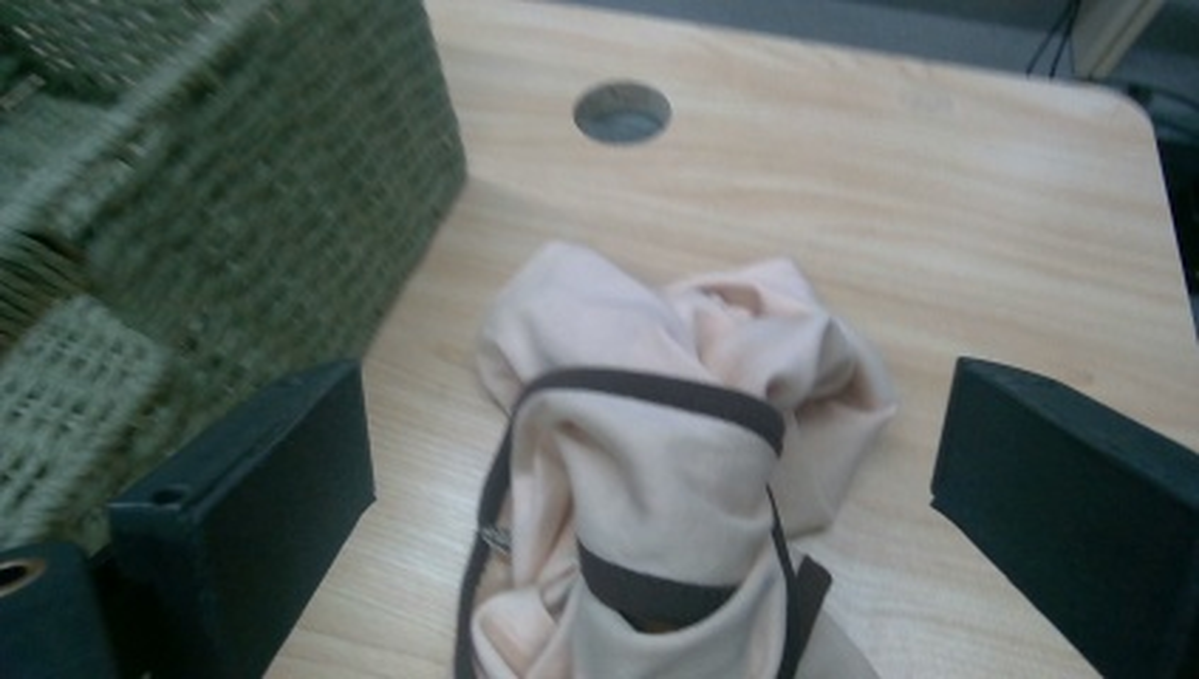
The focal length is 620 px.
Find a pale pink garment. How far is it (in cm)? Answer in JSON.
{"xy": [643, 473], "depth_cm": 13.3}
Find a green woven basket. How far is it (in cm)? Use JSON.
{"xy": [236, 165], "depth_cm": 16.3}
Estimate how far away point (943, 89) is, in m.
0.313
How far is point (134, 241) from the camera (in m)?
0.142
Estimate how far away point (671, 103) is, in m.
0.315
